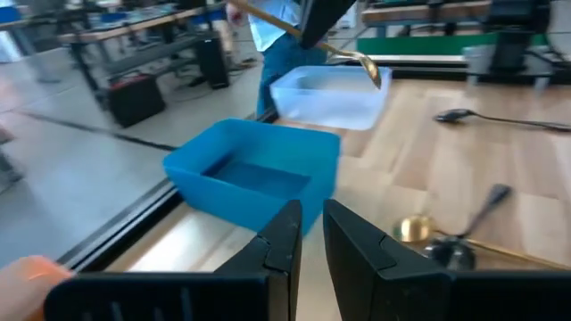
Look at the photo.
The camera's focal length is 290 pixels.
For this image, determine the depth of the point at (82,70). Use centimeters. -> About 303.0 cm.
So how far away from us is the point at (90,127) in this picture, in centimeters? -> Roughly 296.8 cm.
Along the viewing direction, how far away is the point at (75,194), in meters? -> Depth: 1.958 m.
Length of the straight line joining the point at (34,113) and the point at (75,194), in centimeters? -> Best guess: 234.8 cm.
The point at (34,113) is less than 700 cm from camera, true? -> yep
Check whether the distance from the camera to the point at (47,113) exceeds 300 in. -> nope
